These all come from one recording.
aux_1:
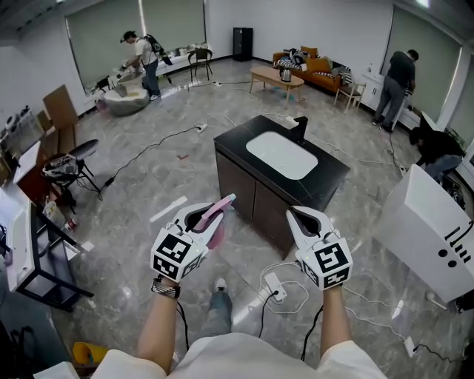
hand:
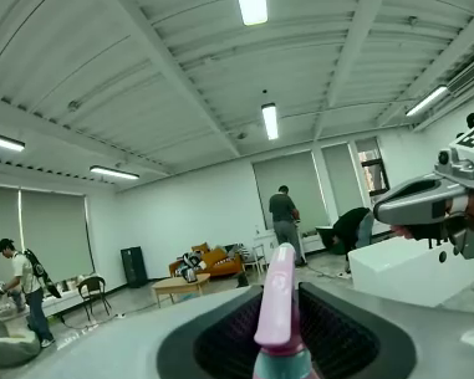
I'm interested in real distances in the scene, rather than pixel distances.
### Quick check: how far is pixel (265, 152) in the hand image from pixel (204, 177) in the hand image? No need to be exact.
About 1.7 meters.

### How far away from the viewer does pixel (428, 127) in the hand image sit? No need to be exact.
Depth: 3.4 meters.

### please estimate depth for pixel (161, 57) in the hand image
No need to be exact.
It's roughly 1.5 meters from the lens.

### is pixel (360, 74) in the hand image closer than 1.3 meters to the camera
no

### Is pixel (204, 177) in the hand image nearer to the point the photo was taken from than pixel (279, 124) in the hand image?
no

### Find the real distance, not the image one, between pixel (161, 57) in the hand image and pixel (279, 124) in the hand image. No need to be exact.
My estimate is 2.7 meters.

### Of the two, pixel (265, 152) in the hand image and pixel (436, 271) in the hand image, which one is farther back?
My answer is pixel (265, 152) in the hand image.

